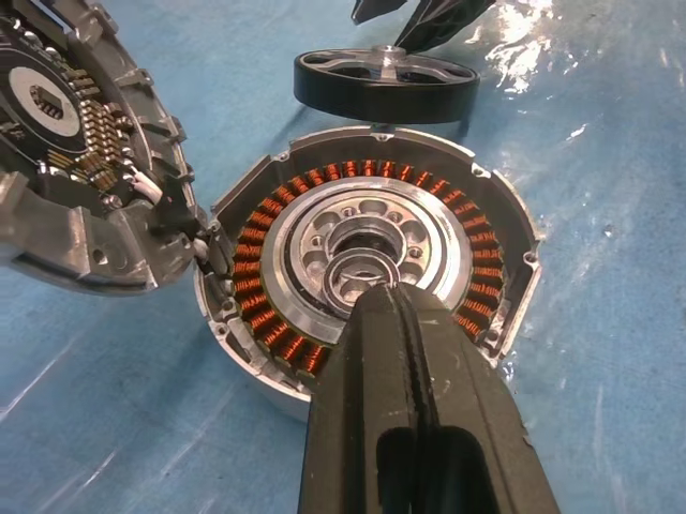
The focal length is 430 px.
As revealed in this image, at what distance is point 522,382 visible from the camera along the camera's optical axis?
12.3 centimetres

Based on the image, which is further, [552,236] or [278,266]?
[552,236]

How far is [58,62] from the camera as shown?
0.101 m

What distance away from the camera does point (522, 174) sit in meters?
0.176

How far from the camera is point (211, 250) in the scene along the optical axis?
113 millimetres

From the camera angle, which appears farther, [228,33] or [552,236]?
[228,33]

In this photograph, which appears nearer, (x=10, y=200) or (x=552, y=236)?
(x=10, y=200)

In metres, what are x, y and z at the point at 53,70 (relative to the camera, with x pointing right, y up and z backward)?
(-0.068, 0.044, -0.097)

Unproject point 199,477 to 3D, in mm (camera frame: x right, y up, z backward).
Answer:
(-39, -58, -111)

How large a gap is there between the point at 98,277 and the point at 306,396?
50mm

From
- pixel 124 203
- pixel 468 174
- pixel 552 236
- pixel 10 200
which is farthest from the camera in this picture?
pixel 552 236

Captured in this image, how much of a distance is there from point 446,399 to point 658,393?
0.098 m

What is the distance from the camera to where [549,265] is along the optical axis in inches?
5.81

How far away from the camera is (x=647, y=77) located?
20.8 cm

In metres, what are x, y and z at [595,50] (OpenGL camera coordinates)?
(0.137, 0.114, -0.227)

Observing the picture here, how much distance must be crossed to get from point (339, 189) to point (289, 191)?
1.6cm

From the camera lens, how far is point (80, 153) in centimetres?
9.3

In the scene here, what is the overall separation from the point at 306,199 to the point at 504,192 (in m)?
0.058

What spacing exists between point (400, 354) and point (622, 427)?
0.284ft

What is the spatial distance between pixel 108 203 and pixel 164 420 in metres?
0.065

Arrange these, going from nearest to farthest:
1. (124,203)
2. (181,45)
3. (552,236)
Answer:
(124,203) < (552,236) < (181,45)

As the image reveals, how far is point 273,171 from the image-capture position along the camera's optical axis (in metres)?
0.135

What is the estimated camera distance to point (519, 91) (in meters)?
0.212
